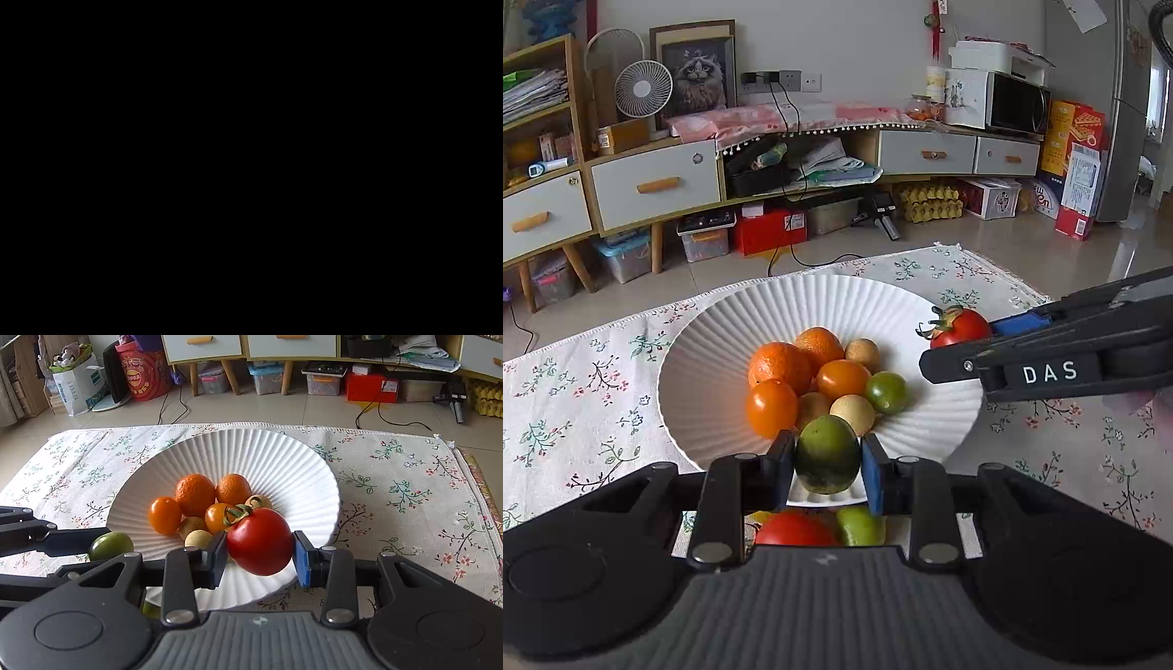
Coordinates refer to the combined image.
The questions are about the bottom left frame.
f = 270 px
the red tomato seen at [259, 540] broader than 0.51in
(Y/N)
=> Y
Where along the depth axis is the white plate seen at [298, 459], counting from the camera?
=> about 10.5in
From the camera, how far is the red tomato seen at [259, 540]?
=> about 4.9in
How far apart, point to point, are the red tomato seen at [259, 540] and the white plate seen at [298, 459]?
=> about 6.1in
